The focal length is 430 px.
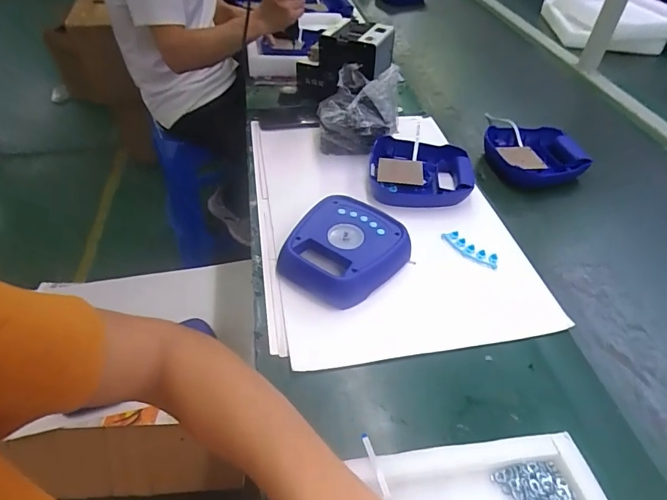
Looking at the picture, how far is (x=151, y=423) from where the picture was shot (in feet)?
2.793

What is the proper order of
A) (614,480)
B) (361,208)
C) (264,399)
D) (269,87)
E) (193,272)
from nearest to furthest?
(264,399) → (614,480) → (361,208) → (269,87) → (193,272)

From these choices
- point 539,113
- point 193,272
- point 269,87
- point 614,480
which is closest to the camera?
point 614,480

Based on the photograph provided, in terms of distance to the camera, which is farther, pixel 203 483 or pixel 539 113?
pixel 539 113

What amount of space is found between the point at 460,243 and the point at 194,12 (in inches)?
32.56

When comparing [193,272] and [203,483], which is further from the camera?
[193,272]

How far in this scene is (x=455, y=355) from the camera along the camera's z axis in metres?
0.529

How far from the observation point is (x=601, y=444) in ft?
1.507

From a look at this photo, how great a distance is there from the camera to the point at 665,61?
4.046 ft

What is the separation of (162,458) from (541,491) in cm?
71.5

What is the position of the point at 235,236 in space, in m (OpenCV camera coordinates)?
(-0.333, -0.046, 1.457)

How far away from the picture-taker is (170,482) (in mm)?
840

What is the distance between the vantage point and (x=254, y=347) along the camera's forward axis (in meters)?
0.533

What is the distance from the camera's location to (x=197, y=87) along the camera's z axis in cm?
114.9

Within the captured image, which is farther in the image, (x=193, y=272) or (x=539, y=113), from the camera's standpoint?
(x=539, y=113)

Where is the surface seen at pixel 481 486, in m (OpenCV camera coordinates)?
(0.143, 0.229, 0.412)

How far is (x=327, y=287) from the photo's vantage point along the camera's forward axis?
0.569m

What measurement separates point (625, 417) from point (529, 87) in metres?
1.197

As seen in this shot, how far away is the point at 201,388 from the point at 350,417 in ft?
0.592

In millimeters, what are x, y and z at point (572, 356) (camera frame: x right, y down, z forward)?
(299, 133, 528)

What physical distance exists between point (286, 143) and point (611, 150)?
2.580 feet

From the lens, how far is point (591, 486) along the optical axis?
1.282 feet

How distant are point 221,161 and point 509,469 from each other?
3.414ft
